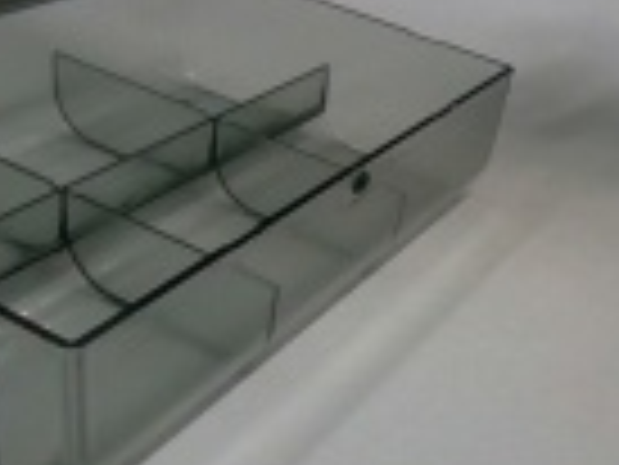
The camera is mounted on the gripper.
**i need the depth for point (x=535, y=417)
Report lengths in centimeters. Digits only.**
22.7

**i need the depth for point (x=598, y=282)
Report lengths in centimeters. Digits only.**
28.3

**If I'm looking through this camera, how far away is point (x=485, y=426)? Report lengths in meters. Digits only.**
0.222

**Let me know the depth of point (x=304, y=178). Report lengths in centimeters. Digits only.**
31.1

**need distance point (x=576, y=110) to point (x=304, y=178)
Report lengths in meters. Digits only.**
0.140

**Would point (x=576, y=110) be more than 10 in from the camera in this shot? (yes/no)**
Yes

